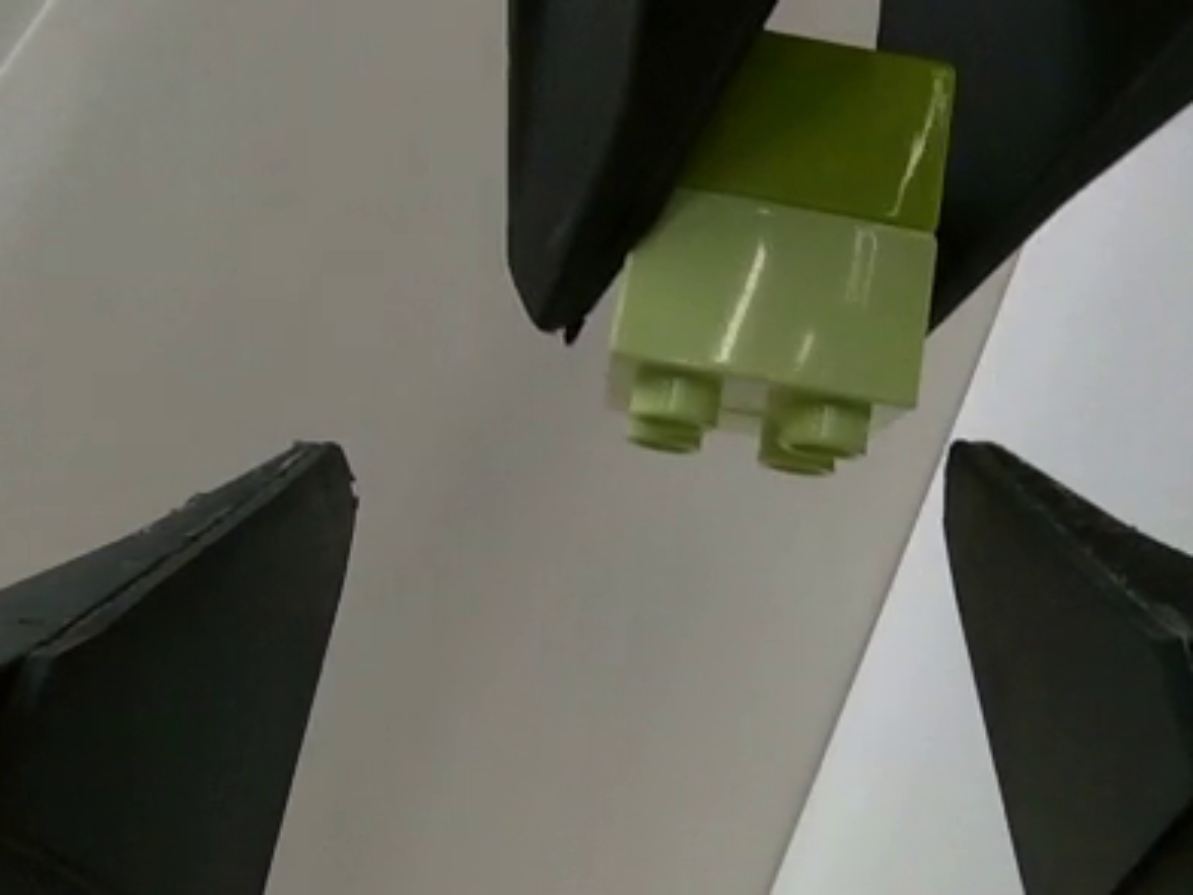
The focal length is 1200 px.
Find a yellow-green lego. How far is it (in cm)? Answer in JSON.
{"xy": [774, 305], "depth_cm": 12.3}
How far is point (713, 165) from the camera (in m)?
0.123
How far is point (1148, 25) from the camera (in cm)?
13.7
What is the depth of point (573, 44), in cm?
12.0
